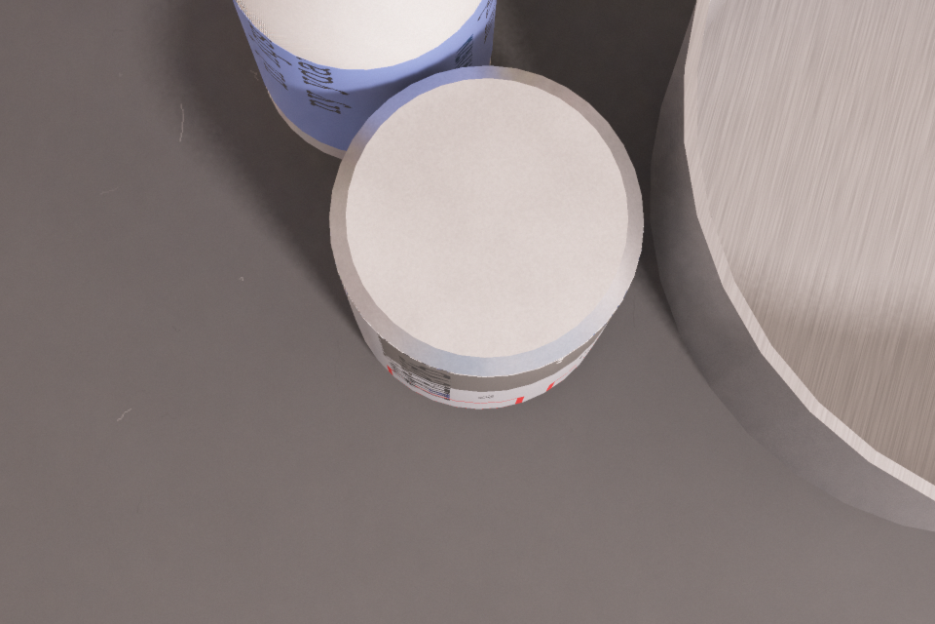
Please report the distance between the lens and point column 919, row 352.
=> Close to 59.6 cm.
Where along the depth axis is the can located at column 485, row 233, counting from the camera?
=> Depth: 49.2 cm.
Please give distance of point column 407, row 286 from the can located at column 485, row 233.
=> The distance is about 2.2 cm.
